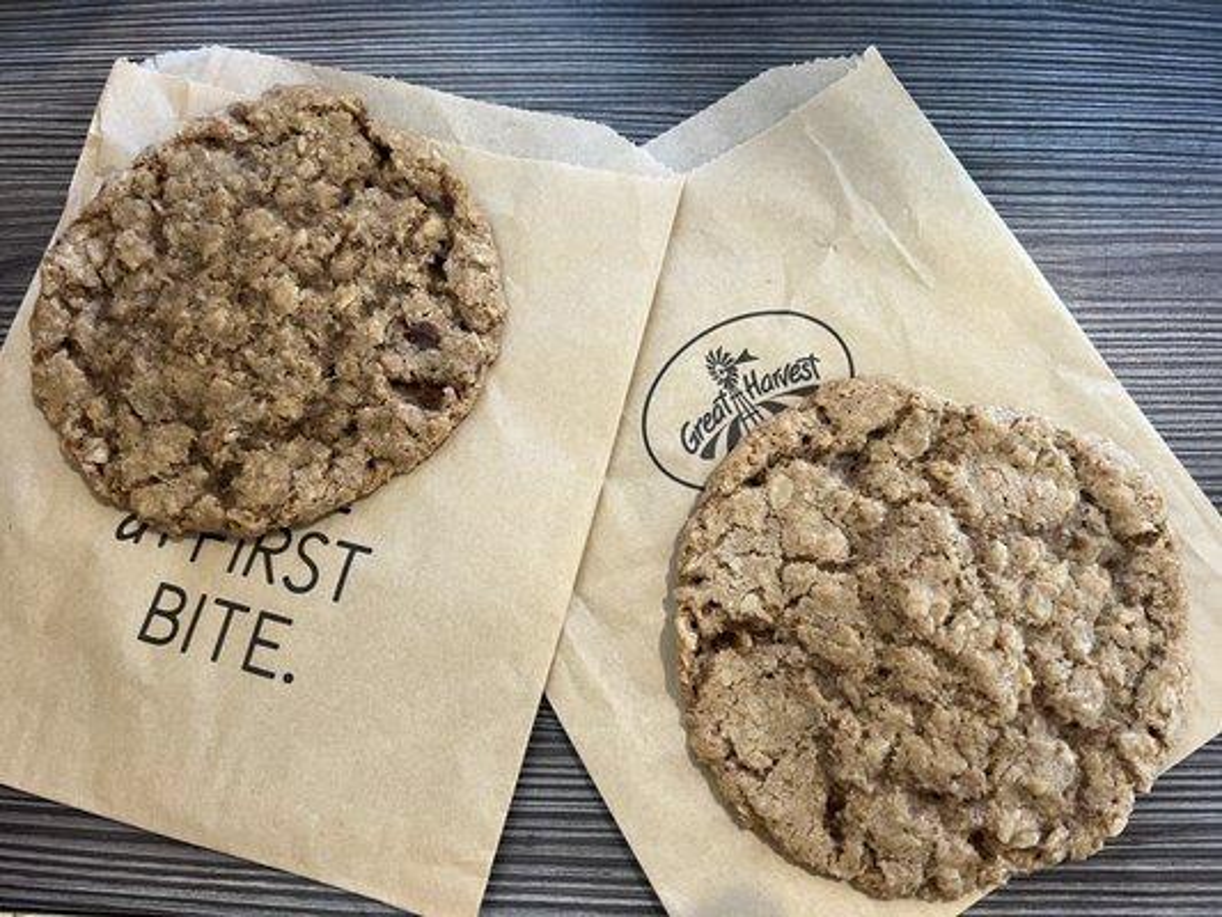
width across the oatmeal chocolate chip cookie at (927, 638)	12.0 cm.
